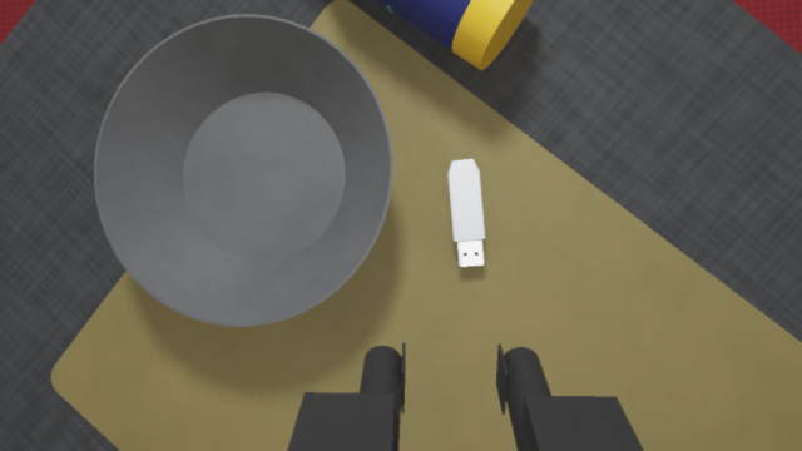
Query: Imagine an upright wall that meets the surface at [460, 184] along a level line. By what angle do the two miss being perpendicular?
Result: approximately 0 degrees
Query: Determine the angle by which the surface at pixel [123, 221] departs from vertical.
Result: approximately 41 degrees
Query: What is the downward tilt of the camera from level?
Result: approximately 82 degrees
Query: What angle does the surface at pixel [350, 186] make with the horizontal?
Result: approximately 46 degrees
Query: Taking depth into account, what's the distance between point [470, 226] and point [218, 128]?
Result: approximately 5 inches
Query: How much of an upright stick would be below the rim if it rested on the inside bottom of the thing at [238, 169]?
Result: approximately 1 inch
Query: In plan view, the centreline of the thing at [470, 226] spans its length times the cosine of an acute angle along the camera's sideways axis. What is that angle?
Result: approximately 85 degrees
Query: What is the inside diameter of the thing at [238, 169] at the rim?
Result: approximately 5 inches
